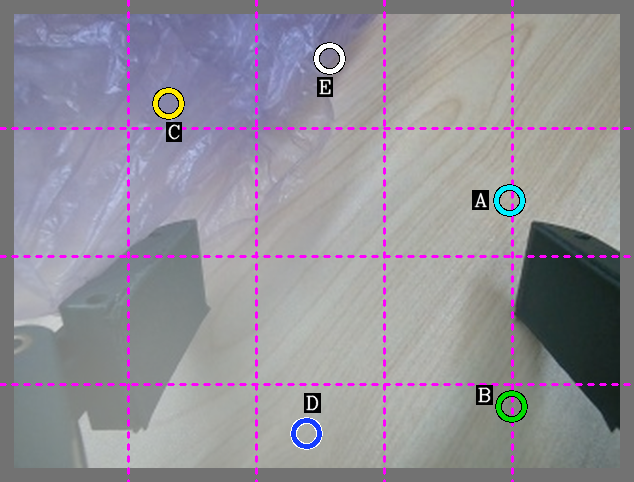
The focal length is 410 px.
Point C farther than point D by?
~3.4 centimetres
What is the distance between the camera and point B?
~9.0 centimetres
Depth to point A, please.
~11.4 centimetres
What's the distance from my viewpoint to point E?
~13.7 centimetres
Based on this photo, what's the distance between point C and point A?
~10.4 centimetres
